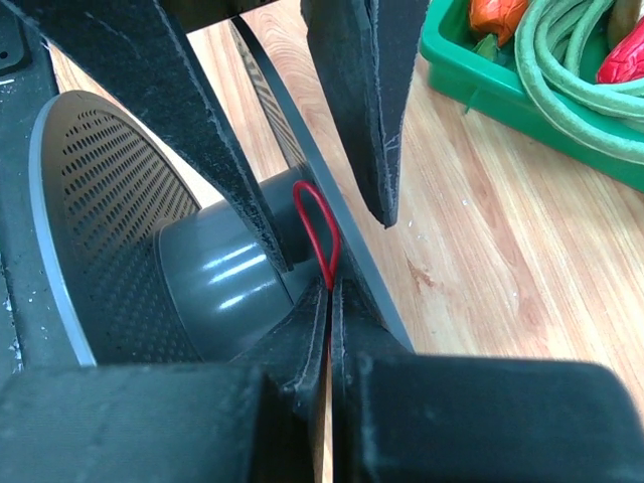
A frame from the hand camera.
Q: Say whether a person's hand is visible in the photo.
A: No, no hand is visible.
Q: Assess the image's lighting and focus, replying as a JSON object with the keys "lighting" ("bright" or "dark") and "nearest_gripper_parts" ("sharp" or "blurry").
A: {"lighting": "bright", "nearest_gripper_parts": "blurry"}
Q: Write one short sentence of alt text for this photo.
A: A dark gripper holds a loop of red cord in front of a grey spool on a wood-grain surface, with a green bin nearby.
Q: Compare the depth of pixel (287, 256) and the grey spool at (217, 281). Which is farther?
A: grey spool at (217, 281)
